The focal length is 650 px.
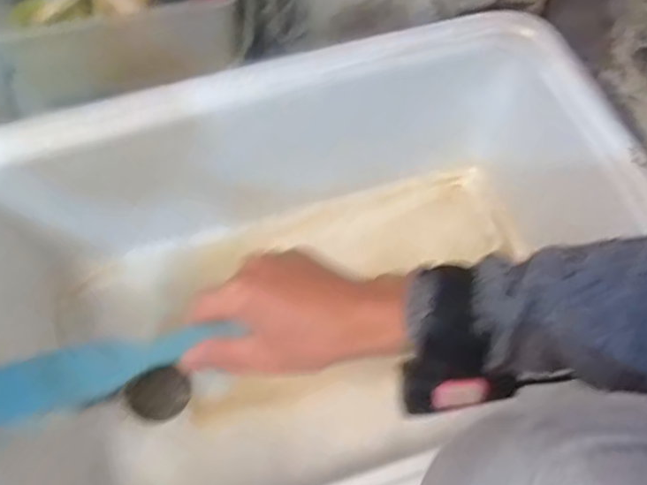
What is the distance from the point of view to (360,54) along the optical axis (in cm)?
64.5

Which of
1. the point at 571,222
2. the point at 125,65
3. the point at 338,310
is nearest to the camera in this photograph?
the point at 338,310

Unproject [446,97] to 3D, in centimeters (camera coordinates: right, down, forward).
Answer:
(12.9, -14.9, 70.2)

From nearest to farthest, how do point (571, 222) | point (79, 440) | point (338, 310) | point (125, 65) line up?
1. point (338, 310)
2. point (79, 440)
3. point (571, 222)
4. point (125, 65)

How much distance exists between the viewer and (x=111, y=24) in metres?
0.657

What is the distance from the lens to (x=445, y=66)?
67.3 cm

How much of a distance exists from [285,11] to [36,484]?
20.74 inches

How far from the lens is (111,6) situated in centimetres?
69.3

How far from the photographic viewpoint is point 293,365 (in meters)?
0.372

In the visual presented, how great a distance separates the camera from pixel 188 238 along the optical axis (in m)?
0.715

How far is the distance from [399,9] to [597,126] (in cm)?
21.8

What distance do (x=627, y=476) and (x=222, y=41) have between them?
0.570 metres

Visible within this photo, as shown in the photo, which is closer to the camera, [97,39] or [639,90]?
[639,90]

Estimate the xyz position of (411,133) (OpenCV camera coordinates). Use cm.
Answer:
(9.6, -11.7, 73.4)

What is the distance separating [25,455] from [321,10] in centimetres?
47.9

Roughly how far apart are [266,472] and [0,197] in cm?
34.2

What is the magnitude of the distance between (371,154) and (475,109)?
0.120 m

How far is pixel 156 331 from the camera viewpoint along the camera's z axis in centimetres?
66.2

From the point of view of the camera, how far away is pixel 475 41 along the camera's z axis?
2.138ft

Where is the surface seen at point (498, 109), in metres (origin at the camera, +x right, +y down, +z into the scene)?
(0.185, -0.139, 0.711)

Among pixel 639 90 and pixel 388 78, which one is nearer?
pixel 639 90

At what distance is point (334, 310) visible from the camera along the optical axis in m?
0.368

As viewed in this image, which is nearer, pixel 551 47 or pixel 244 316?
pixel 244 316
